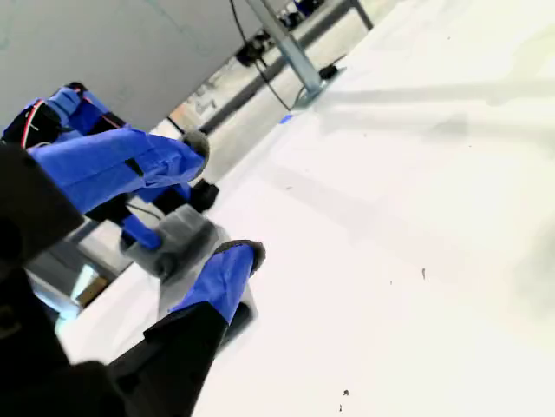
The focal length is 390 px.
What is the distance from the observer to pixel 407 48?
20.62 inches

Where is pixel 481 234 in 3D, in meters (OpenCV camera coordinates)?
(0.119, 0.015, 0.233)

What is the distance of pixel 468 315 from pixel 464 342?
0.049 feet

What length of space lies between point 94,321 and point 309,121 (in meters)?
0.430

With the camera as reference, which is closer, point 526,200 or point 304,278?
point 526,200

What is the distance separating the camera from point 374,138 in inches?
15.97

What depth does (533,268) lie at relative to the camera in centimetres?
19.8

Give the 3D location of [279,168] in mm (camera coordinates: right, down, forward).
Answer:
(-1, -52, 519)

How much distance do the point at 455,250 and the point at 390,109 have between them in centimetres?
23.4

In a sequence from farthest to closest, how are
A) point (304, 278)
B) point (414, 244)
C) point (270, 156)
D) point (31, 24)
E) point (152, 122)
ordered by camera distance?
point (152, 122) → point (31, 24) → point (270, 156) → point (304, 278) → point (414, 244)

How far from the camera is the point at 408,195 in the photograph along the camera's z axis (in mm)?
303

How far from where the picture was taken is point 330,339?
0.255 m

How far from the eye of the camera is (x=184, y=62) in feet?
3.483

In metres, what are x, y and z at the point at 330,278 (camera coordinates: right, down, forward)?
(0.038, 0.053, 0.295)

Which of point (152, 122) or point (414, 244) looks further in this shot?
point (152, 122)

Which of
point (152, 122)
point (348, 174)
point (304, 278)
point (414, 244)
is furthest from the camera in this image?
point (152, 122)

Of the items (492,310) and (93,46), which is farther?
(93,46)

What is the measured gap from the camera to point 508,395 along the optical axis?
0.550ft

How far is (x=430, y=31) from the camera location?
0.512 meters

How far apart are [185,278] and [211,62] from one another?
31.34 inches

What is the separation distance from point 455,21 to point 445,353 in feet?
1.425

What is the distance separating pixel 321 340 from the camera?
260 mm

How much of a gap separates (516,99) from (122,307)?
20.22 inches
